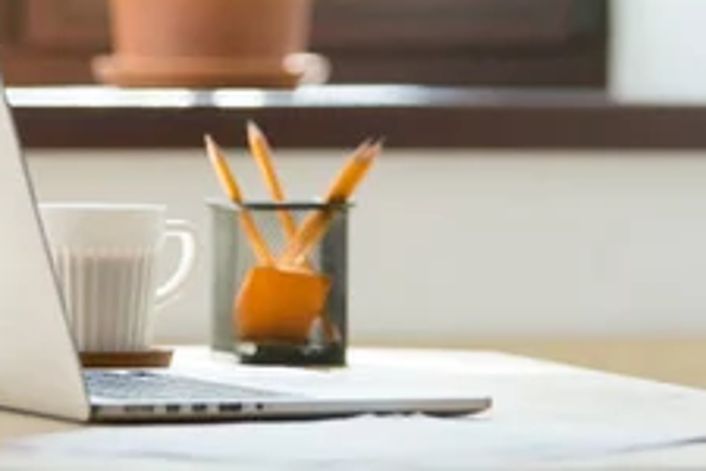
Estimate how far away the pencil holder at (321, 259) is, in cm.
290.1
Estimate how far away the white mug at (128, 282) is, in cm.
284.6
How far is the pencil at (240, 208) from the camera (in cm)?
293.4
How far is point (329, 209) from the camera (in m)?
2.93
